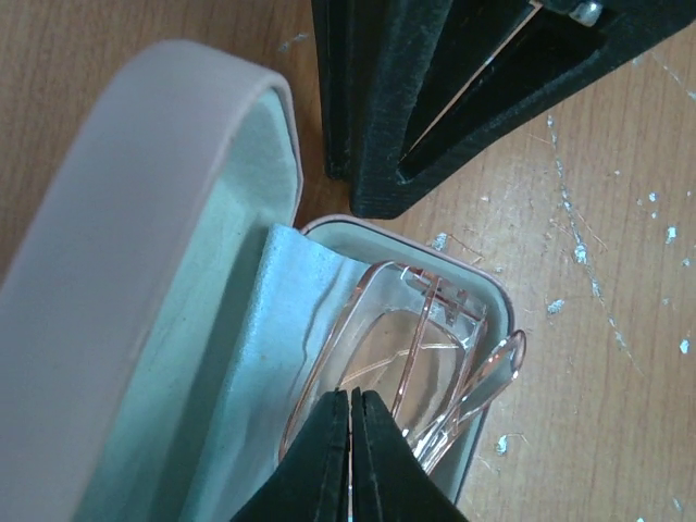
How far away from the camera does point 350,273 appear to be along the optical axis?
0.123m

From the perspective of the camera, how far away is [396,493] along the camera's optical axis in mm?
57

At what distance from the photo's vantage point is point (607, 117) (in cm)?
15.1

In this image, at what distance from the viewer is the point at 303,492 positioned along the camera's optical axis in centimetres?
5.7

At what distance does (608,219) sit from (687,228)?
3.5 centimetres

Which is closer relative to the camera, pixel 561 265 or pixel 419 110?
pixel 419 110

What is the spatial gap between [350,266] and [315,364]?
0.098 ft

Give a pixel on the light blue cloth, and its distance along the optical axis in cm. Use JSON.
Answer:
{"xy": [273, 349], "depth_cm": 11.6}

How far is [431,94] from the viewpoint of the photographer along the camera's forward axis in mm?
107

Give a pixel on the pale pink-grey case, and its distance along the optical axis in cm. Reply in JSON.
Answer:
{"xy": [141, 218], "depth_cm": 5.1}

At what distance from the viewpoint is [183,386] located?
0.377 ft

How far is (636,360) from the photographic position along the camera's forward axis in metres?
0.148

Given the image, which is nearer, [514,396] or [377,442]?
[377,442]

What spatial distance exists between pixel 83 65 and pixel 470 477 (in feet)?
0.541

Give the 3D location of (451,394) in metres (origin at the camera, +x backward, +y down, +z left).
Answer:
(-0.130, 0.040, -0.033)

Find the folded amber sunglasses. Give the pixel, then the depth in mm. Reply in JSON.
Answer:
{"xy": [424, 336], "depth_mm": 129}

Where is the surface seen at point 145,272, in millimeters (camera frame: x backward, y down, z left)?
(-50, 1, 24)

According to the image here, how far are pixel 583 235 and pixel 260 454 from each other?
126 mm

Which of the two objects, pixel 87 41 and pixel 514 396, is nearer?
pixel 87 41

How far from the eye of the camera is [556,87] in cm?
8.7
